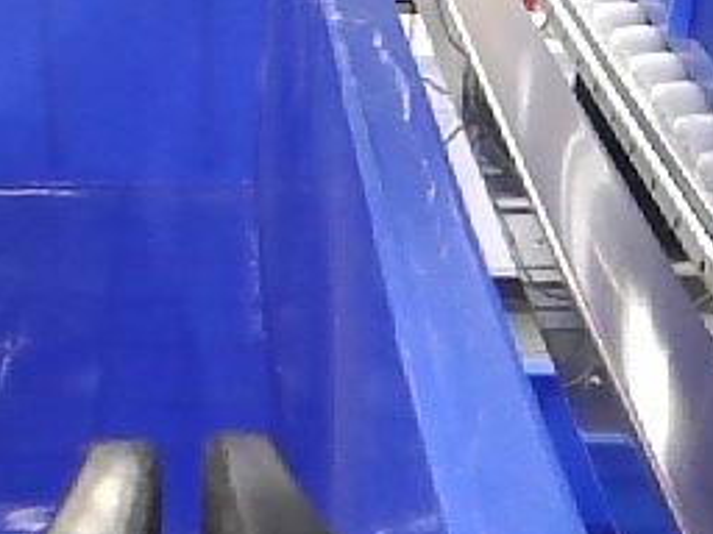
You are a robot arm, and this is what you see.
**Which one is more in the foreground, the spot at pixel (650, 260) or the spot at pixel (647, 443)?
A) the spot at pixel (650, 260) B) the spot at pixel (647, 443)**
B) the spot at pixel (647, 443)

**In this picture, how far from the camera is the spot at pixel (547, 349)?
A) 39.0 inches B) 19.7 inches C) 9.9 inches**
B) 19.7 inches

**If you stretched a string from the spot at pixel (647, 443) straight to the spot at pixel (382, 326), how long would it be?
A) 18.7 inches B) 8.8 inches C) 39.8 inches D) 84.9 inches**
B) 8.8 inches

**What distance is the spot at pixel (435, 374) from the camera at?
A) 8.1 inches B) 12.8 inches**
A) 8.1 inches

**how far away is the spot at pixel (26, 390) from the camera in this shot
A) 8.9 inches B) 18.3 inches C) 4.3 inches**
B) 18.3 inches

